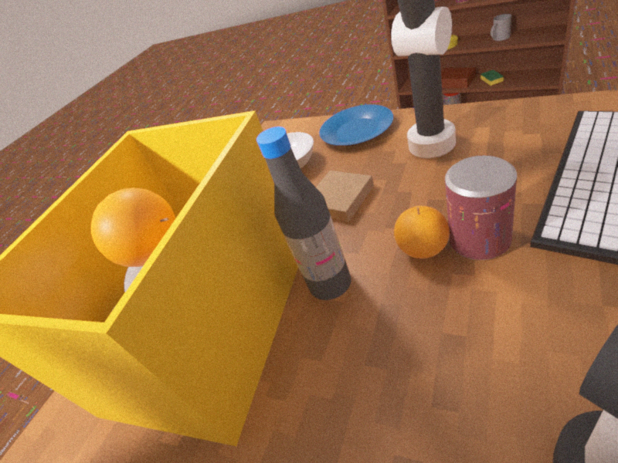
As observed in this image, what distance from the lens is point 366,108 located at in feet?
2.720

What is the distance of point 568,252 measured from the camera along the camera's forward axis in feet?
1.488

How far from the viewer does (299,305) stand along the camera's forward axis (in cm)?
51.8

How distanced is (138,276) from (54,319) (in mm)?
67

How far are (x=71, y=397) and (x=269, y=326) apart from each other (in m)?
0.232

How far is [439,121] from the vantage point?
25.00 inches

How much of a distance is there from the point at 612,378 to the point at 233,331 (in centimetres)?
31.6

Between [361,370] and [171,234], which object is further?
[361,370]

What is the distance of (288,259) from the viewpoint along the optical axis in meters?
0.540

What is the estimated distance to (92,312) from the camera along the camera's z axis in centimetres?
47.2

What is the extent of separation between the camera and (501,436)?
34.8 centimetres

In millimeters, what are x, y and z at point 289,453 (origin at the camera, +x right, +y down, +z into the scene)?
(-20, 220, 389)

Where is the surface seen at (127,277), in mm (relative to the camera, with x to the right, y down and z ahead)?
(-204, 51, 439)

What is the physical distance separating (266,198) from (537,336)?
0.333m

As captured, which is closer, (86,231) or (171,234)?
(171,234)

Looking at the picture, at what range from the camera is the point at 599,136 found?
0.561 metres

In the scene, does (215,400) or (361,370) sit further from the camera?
(361,370)

